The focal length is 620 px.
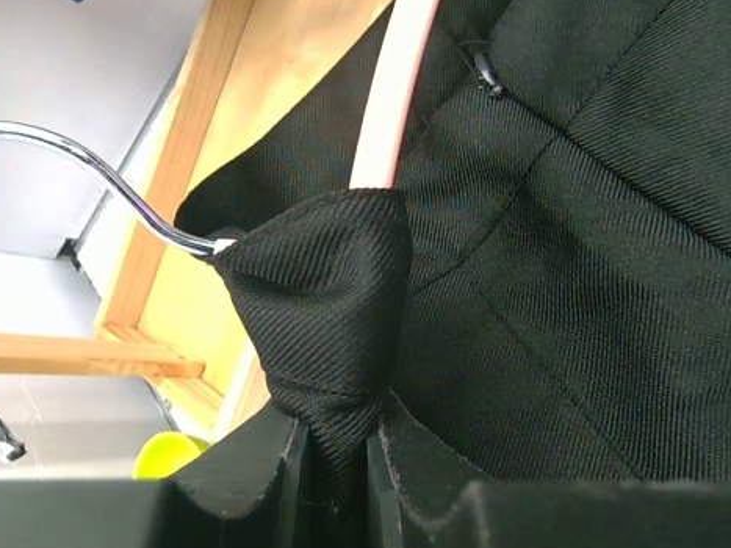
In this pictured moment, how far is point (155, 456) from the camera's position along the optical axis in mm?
593

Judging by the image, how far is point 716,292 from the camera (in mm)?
131

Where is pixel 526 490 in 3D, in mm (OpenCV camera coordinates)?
(9, 12, 34)

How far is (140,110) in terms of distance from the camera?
2.528ft

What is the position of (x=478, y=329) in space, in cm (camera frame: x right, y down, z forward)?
(2.8, 1.4, 15.5)

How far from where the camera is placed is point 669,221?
0.138 metres

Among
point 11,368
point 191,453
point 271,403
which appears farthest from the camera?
point 191,453

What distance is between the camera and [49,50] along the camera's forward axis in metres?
0.662

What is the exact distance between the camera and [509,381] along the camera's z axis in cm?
14.9

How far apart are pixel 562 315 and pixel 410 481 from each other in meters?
0.084

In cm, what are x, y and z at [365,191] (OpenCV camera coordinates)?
(0.0, -1.3, 10.1)

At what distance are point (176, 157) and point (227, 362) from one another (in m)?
0.230

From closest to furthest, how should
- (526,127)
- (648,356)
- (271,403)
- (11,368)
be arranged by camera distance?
(271,403) < (648,356) < (526,127) < (11,368)

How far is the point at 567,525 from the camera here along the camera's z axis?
1.27 inches

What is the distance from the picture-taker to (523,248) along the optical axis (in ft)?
0.508

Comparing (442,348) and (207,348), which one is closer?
(442,348)

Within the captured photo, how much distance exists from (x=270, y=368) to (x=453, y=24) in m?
0.115

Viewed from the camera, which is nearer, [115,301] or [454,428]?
[454,428]

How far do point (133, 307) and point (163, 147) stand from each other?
18.3 cm

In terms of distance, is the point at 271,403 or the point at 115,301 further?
the point at 115,301

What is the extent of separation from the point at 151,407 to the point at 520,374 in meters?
0.657

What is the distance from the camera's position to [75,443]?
1.987 ft
